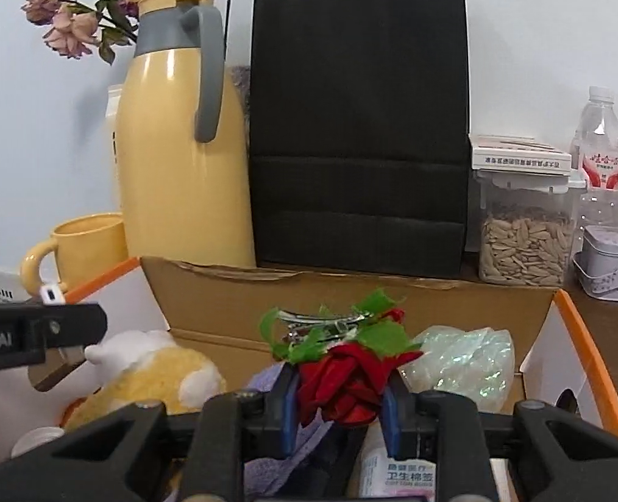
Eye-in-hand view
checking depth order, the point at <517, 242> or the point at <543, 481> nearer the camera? the point at <543, 481>
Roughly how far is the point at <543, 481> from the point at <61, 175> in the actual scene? 95.1 cm
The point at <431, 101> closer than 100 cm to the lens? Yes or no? yes
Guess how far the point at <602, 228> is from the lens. 42.8 cm
